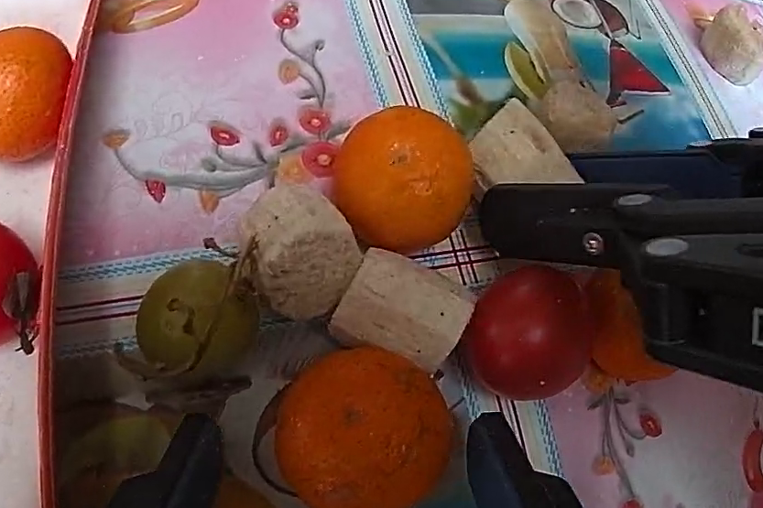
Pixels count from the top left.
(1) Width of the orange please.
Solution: 3.5 centimetres
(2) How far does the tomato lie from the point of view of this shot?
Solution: 12.0 centimetres
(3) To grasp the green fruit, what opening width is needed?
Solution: 2.6 centimetres
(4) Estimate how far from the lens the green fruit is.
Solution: 11.2 centimetres
